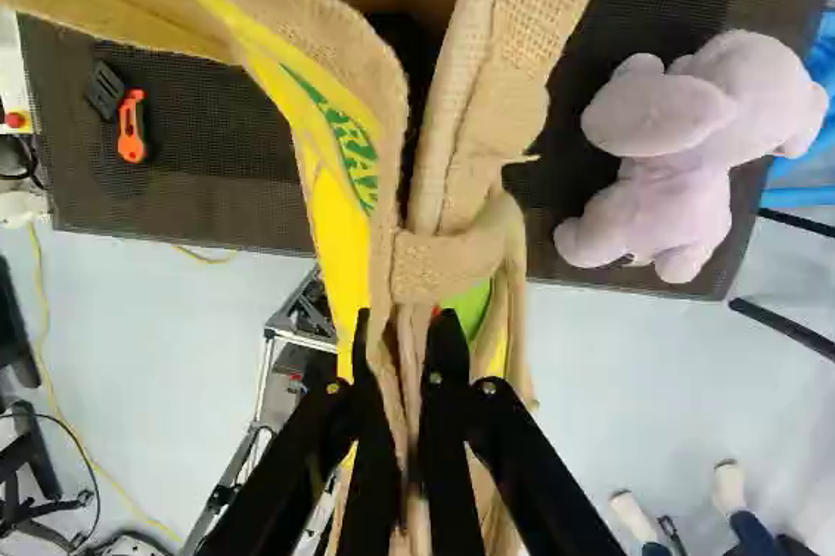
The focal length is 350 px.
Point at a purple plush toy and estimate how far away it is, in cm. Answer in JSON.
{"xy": [735, 103], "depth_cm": 30.4}
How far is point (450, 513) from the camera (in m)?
0.09
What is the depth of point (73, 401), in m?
1.50
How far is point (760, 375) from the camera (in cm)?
131.4
